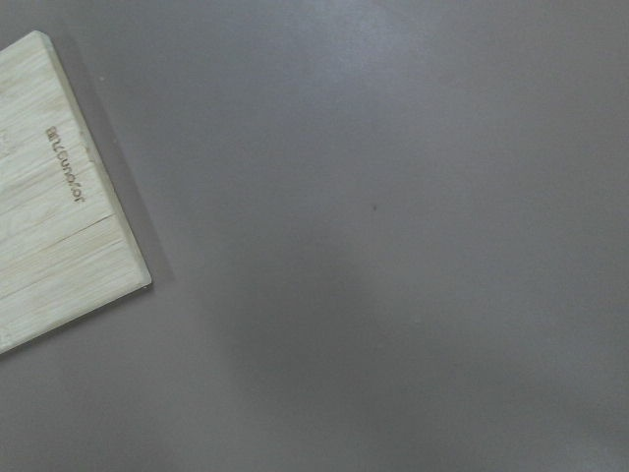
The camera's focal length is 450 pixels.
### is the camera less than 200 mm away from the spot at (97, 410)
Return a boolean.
false

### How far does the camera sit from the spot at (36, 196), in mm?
395 mm

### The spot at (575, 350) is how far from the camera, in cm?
34.0 cm

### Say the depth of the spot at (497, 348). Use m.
0.349 m

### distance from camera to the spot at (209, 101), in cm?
38.3 cm

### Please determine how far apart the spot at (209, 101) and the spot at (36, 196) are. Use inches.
6.8 in

